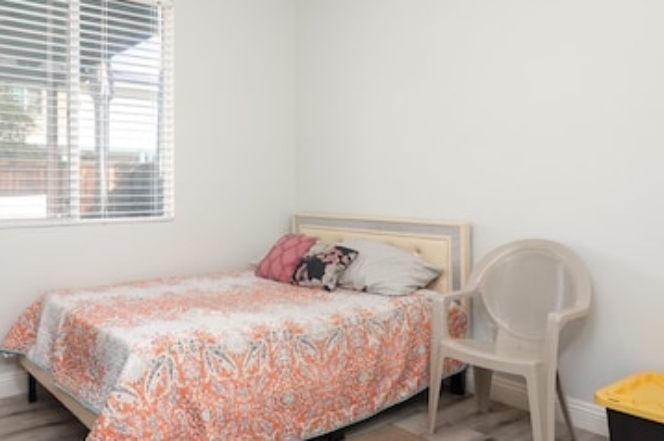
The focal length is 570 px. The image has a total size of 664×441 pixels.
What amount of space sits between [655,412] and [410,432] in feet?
3.33

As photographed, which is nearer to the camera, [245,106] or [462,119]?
[462,119]

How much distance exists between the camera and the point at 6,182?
9.67 feet

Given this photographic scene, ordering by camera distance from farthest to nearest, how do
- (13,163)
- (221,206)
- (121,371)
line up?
(221,206) > (13,163) > (121,371)

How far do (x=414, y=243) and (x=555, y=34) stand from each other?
135 cm

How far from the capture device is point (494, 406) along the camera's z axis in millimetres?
3254

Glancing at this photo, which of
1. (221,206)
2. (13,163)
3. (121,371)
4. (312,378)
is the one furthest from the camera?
(221,206)

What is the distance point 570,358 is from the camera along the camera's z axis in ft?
10.0

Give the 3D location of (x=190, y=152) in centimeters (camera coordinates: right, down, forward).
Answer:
(-96, -46, 372)

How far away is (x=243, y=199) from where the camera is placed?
13.3ft

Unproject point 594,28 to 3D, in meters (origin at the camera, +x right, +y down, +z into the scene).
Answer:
(1.22, -0.91, 2.86)

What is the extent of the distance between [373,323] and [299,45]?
241 cm

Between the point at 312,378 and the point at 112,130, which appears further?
the point at 112,130

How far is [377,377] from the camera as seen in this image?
9.20 ft

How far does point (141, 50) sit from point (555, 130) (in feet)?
8.06

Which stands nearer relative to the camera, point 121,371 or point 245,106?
point 121,371

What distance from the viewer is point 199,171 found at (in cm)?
378

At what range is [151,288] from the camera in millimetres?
3135

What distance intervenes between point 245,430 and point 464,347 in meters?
1.07

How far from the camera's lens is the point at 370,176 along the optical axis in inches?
153

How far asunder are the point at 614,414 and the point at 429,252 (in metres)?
1.29

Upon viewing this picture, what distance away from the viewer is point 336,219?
3977 mm

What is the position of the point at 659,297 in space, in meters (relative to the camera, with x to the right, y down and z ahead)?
(1.40, 0.33, 2.74)
